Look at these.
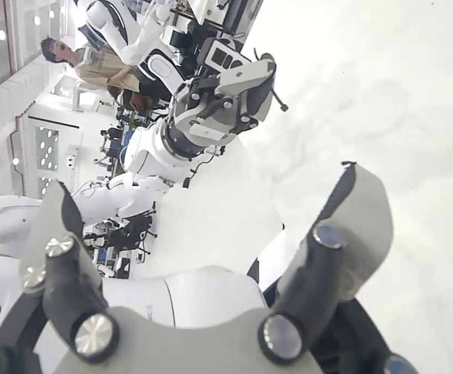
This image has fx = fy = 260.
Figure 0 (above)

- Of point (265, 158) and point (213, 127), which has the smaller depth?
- Point (213, 127)
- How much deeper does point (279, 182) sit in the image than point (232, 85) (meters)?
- About 0.171 m
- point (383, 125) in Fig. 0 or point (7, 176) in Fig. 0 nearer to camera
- Point (383, 125) in Fig. 0
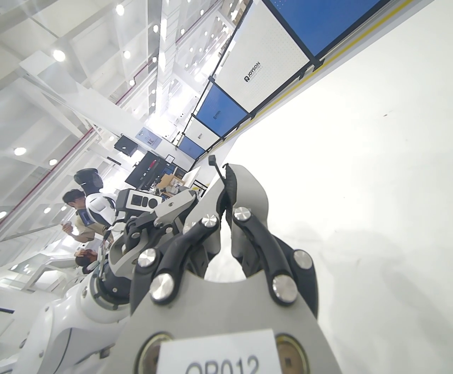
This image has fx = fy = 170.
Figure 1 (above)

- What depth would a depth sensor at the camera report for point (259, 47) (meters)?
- About 2.044 m
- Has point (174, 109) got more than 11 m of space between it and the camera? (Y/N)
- N
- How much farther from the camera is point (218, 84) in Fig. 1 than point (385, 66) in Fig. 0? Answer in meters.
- 2.506 m
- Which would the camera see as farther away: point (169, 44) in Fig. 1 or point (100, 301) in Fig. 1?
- Point (169, 44) in Fig. 1
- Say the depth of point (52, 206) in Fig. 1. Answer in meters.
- About 4.689 m
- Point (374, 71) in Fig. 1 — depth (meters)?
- About 0.254 m
